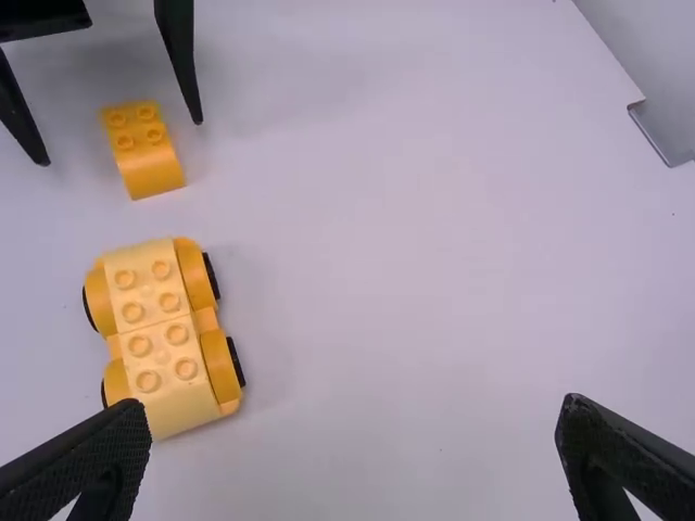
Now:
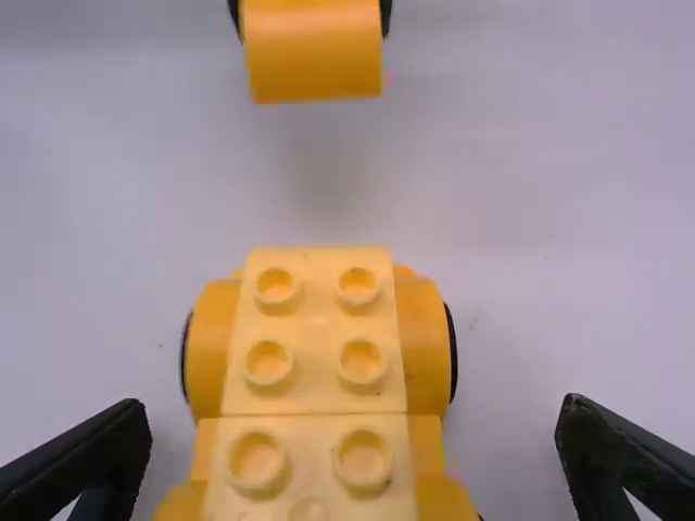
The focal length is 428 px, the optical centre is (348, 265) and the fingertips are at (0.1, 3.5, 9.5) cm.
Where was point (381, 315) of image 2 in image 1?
[174, 278]
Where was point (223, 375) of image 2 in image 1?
[113, 318]
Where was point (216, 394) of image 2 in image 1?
[112, 326]
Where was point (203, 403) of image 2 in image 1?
[107, 329]
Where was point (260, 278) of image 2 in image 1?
[115, 276]
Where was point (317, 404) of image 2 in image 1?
[155, 320]
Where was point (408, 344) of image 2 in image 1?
[189, 282]
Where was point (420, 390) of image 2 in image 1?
[198, 299]
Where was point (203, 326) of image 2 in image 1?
[93, 297]
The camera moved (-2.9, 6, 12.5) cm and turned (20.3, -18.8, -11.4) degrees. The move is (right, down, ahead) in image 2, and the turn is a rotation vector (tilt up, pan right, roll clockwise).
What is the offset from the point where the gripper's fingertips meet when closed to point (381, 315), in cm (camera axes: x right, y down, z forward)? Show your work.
In image 1: (174, 278)
Lens distortion: small
With the camera's turn undone = (174, 278) rotated by (-20.3, 18.8, 11.4) degrees = (304, 410)
Parallax in y = 410 - 315 = 95 px
Pixels from centre = 410 - 265 = 145 px
Depth = (focal length * move down - pixels from centre * move ahead) / parallax = (428 * 6 - 145 * 12.5) / 95 = (2568 - 1812.5) / 95 = 755.5 / 95 = 8.0 cm
Right of the camera = (x - centre x) * depth / focal length = (381 - 348) * 8.0 / 428 = 0.6 cm
Down from the camera = (y - centre y) * depth / focal length = (315 - 265) * 8.0 / 428 = 0.9 cm
Offset = (right, down, depth) - fingertips = (0.6, 0.9, 8.0) - (0.1, 3.5, 9.5) = (0.5, -2.6, -1.5) cm
Between the fingers? no
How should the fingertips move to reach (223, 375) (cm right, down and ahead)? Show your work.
In image 1: (113, 318)
Lens distortion: small
With the camera's turn undone = (113, 318) rotated by (-20.3, 18.8, 11.4) degrees = (240, 434)
Parallax in y = 434 - 375 = 59 px
Pixels from centre = 434 - 265 = 169 px
Depth = (focal length * move down - pixels from centre * move ahead) / parallax = (428 * 6 - 169 * 12.5) / 59 = (2568 - 2112.5) / 59 = 455.5 / 59 = 7.7 cm
Right of the camera = (x - centre x) * depth / focal length = (223 - 348) * 7.7 / 428 = -2.2 cm
Down from the camera = (y - centre y) * depth / focal length = (375 - 265) * 7.7 / 428 = 2.0 cm
Offset = (right, down, depth) - fingertips = (-2.2, 2.0, 7.7) - (0.1, 3.5, 9.5) = (-2.3, -1.5, -1.8) cm
Between the fingers? no
